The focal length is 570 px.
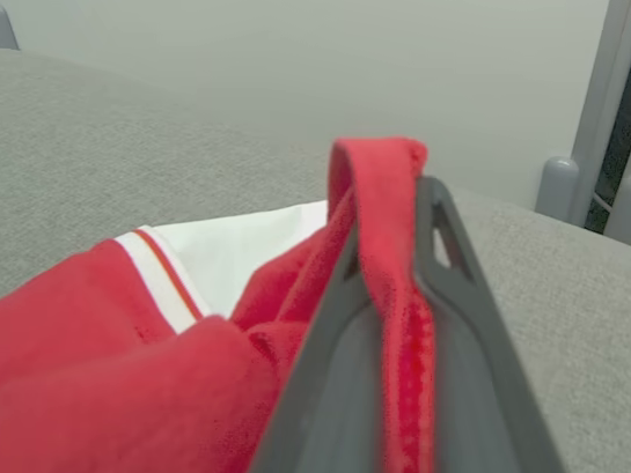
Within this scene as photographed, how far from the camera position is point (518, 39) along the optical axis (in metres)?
0.54

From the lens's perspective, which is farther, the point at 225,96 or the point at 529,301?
the point at 225,96

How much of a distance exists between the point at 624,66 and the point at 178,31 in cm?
60.5

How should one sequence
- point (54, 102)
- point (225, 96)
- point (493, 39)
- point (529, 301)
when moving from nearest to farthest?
1. point (529, 301)
2. point (54, 102)
3. point (493, 39)
4. point (225, 96)

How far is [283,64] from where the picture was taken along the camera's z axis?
0.74m

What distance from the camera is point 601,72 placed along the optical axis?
0.51m

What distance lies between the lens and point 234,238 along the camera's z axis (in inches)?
10.75

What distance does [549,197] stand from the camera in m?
0.61

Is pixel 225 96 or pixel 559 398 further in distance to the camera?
pixel 225 96

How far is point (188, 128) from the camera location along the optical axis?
424 mm

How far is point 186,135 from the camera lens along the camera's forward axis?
0.41m

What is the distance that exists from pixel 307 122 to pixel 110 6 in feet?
1.21

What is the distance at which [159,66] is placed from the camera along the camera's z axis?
0.89 metres

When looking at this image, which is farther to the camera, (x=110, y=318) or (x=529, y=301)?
(x=529, y=301)

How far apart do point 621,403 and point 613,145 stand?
1.403 feet

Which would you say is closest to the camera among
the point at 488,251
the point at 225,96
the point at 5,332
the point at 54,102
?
the point at 5,332

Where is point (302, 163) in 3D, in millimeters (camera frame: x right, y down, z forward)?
(-8, -49, 383)

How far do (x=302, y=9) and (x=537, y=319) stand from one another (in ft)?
1.75

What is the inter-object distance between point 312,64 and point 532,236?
1.540 feet

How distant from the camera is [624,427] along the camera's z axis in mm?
217

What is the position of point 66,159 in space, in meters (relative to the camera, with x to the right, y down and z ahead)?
(-0.156, -0.051, 0.386)

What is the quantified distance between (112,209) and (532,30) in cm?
42.1

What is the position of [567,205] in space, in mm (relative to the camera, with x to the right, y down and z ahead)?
(281, -33, 600)
